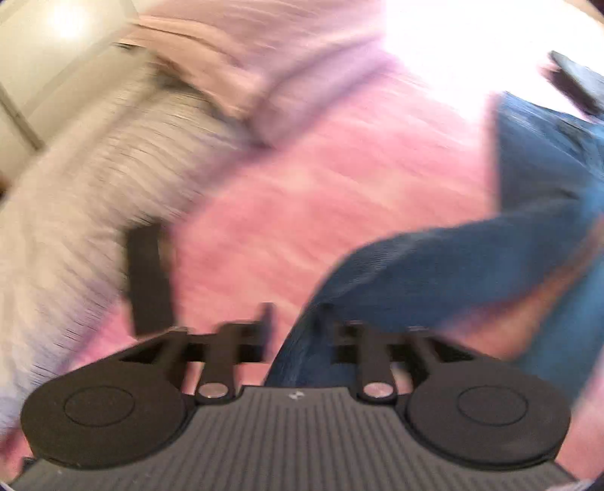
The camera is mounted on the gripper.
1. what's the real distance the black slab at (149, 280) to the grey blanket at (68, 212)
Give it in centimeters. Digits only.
18.7
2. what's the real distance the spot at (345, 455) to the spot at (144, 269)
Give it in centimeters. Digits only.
36.9
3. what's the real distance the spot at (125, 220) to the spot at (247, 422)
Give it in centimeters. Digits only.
38.5
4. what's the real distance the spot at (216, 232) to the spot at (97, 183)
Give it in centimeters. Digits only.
21.1
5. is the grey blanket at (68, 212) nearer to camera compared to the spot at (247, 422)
no
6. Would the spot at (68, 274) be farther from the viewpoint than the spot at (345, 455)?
yes
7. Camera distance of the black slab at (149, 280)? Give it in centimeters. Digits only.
33.3
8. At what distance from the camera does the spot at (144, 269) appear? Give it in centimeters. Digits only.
33.6
